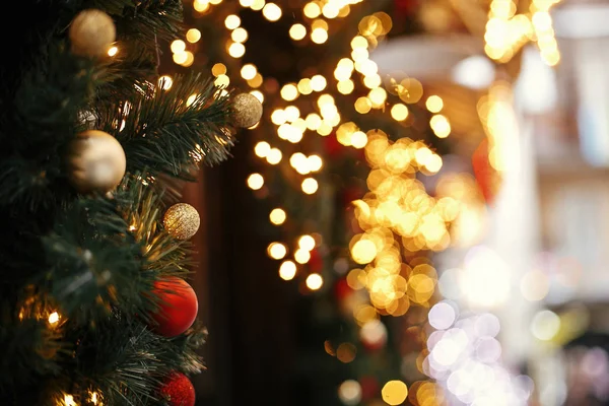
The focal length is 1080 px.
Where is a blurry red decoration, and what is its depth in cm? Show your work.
Location: (485, 172)
Endpoints: (480, 142), (490, 203)
Size in the image = √((490 − 480)² + (203 − 142)²) = 62 px
Actual size ≈ 18.3 cm
Depth = focal length × actual size / size in the image = 1080 × 18.3 / 62 = 318.8 cm
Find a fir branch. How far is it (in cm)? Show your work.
Location: (174, 127)
Endpoints: (106, 130), (229, 117)
Size in the image = √((229 − 106)² + (130 − 117)²) = 124 px
Actual size ≈ 13.6 cm
Depth = focal length × actual size / size in the image = 1080 × 13.6 / 124 = 118.5 cm
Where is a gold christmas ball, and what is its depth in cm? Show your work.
Location: (95, 161)
Endpoints: (95, 130), (95, 191)
Size in the image = 191 − 130 = 61 px
Actual size ≈ 5.7 cm
Depth = focal length × actual size / size in the image = 1080 × 5.7 / 61 = 100.9 cm
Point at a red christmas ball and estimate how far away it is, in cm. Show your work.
Location: (175, 307)
Endpoints: (173, 336), (176, 277)
Size in the image = √((176 − 173)² + (336 − 277)²) = 59 px
Actual size ≈ 6.4 cm
Depth = focal length × actual size / size in the image = 1080 × 6.4 / 59 = 117.2 cm
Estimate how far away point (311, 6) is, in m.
2.32
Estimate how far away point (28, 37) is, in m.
1.08
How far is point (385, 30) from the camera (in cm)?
263.4
